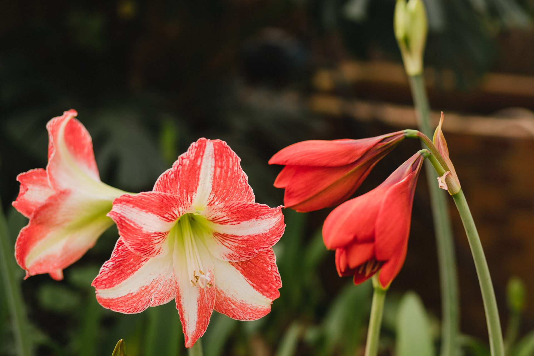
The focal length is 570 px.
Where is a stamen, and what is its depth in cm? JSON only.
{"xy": [192, 253], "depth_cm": 48.2}
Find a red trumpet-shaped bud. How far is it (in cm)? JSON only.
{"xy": [375, 227], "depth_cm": 38.8}
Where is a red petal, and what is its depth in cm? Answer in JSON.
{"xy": [326, 151], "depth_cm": 42.8}
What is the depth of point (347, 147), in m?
0.433
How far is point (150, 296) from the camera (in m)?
0.456
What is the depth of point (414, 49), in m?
0.689
